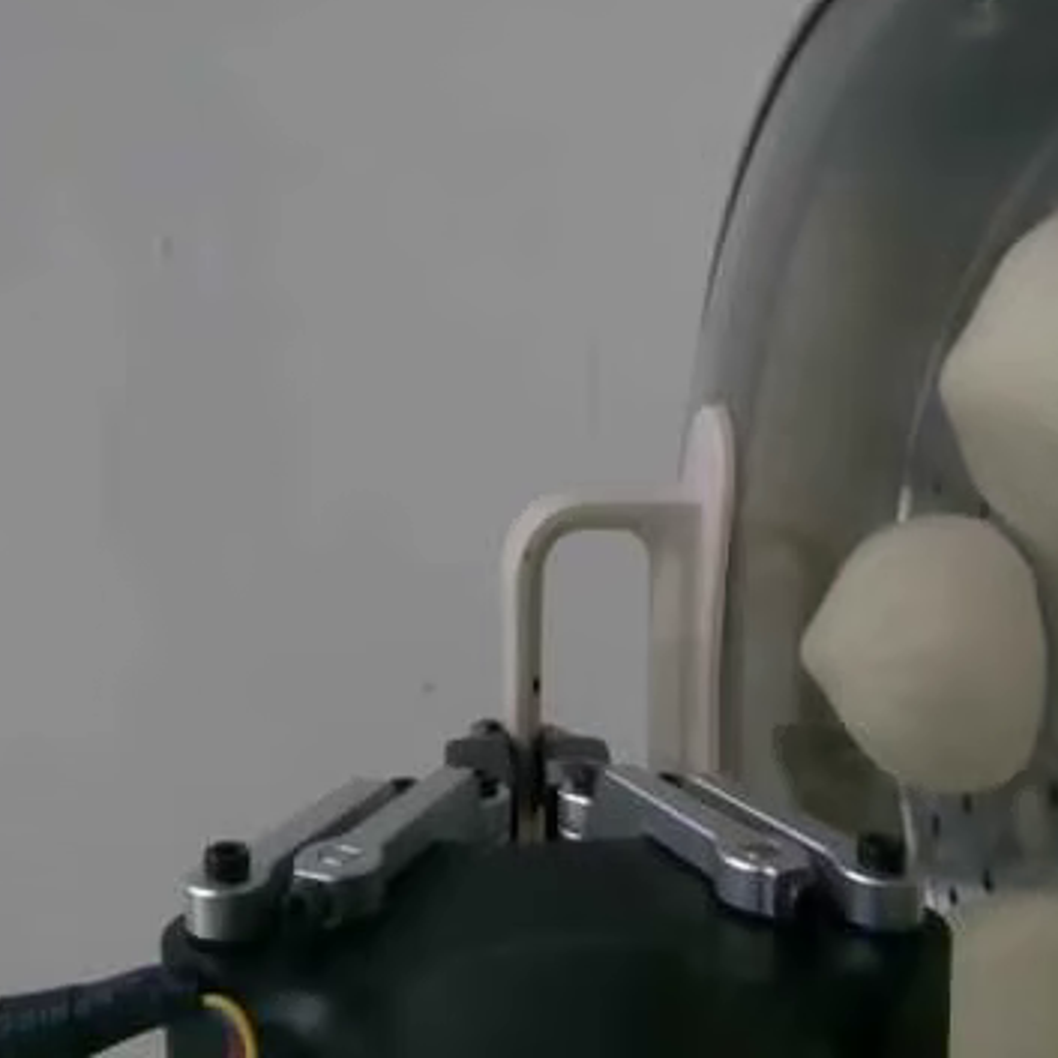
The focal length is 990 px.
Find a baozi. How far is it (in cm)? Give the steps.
Pixel: (924, 642)
Opposite edges: (923, 520), (923, 786)
Apparent size = 786 - 520 = 266 px
Real size: about 7.3 cm
Distance from the camera = focal length * real size / apparent size = 990 * 7.3 / 266 = 27.2 cm
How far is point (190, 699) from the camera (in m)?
0.53
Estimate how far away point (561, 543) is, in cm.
51.9
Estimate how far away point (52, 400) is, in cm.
51.5
